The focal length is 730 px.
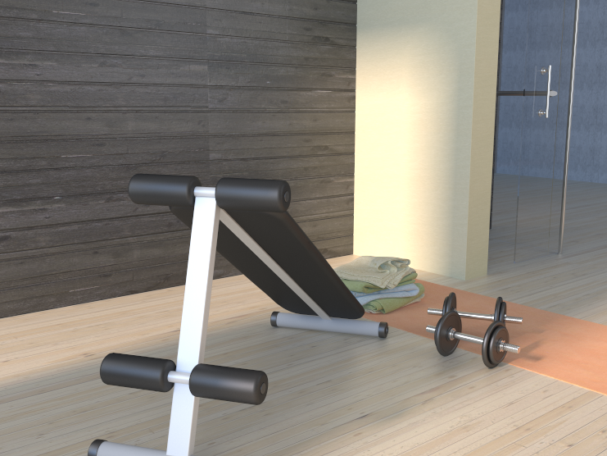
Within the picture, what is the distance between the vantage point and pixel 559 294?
3.61m

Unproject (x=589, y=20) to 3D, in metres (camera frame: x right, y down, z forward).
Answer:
(3.45, -2.51, 8.63)

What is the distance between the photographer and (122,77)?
344 cm

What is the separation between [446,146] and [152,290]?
1717mm

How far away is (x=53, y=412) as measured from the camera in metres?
2.27

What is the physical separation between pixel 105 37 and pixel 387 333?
6.02 feet

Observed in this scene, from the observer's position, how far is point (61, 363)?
8.79ft

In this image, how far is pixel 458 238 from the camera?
3.90 meters

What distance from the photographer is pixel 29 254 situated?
327cm

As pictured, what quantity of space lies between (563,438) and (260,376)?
0.93 m

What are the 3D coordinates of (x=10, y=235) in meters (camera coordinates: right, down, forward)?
(-1.26, 0.03, 3.21)

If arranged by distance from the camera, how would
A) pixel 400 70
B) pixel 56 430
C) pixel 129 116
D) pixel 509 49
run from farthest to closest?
1. pixel 509 49
2. pixel 400 70
3. pixel 129 116
4. pixel 56 430

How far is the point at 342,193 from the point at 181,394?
2.70 m

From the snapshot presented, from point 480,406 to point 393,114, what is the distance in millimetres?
2255

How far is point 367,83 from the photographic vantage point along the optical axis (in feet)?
14.1

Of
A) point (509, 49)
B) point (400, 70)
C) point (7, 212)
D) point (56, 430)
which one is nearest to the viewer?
point (56, 430)

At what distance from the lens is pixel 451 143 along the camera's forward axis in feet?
12.7

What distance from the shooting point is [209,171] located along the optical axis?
380 centimetres

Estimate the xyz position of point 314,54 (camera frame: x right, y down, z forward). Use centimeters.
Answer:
(7, -98, 415)

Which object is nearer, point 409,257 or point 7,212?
point 7,212

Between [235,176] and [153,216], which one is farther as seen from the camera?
[235,176]

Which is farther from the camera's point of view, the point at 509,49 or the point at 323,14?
the point at 509,49

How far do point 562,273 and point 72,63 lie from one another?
278 cm
